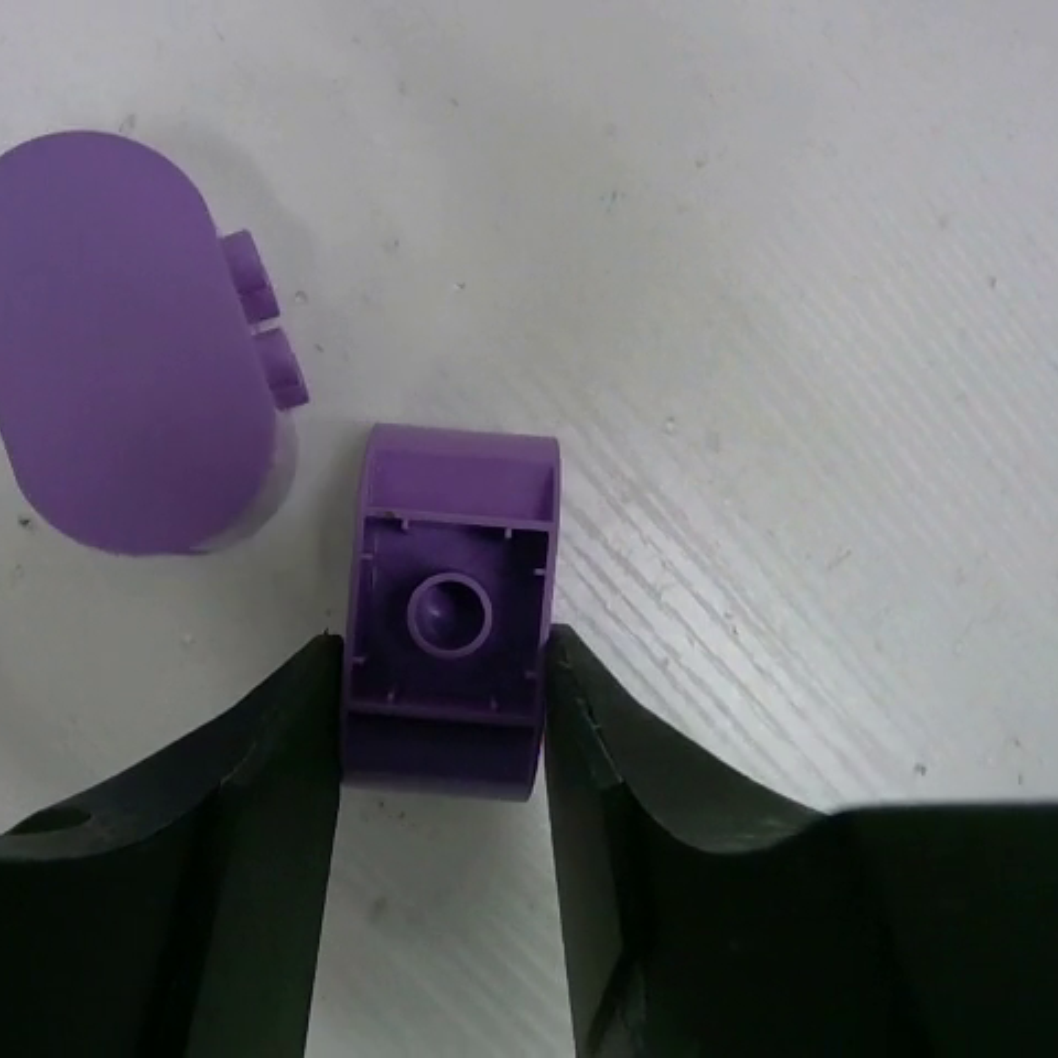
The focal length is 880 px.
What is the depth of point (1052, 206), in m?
0.173
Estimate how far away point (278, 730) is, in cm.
9.8
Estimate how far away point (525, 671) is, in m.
0.140
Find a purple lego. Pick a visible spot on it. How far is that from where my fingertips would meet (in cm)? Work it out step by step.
Where the fingertips would meet: pixel (445, 648), depth ≈ 14.9 cm
Purple lego: pixel (459, 508), depth ≈ 14.0 cm
Ahead = object depth − fingertip depth = 14.0 − 14.9 = -0.9 cm
Right of the fingertips ≈ 0.3 cm
Down from the fingertips ≈ -2.4 cm
Distance = √(ahead² + right² + down²) = √((-0.9)² + 0.3² + (-2.4)²) = 2.6 cm
